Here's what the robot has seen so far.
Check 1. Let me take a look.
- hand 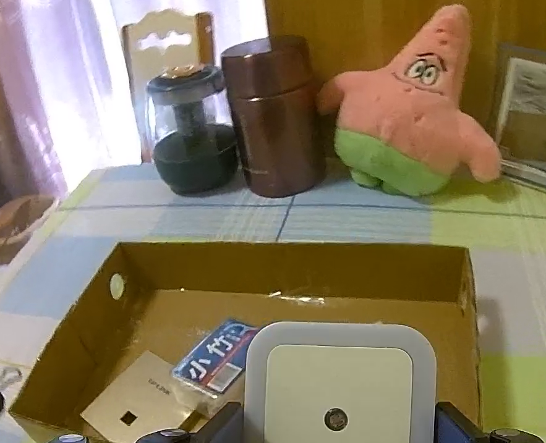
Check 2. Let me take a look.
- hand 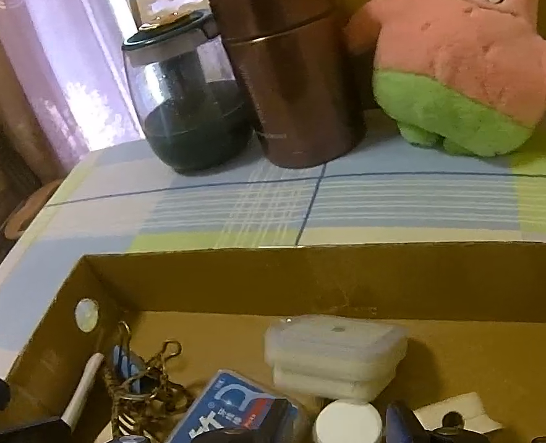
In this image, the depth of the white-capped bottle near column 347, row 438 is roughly 7.6 inches.
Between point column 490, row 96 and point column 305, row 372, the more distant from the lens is point column 490, row 96.
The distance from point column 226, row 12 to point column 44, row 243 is 13.0 inches.
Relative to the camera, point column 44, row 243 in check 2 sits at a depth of 20.0 inches.
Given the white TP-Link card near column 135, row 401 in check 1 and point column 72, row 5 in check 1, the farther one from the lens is point column 72, row 5 in check 1.
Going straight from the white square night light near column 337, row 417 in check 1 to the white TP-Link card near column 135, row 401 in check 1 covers 11.2 inches.
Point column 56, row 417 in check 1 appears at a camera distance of 13.5 inches.
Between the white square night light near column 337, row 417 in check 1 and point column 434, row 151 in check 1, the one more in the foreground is the white square night light near column 337, row 417 in check 1.
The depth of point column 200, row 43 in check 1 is 47.7 inches.
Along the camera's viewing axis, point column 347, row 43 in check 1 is 23.2 inches out.
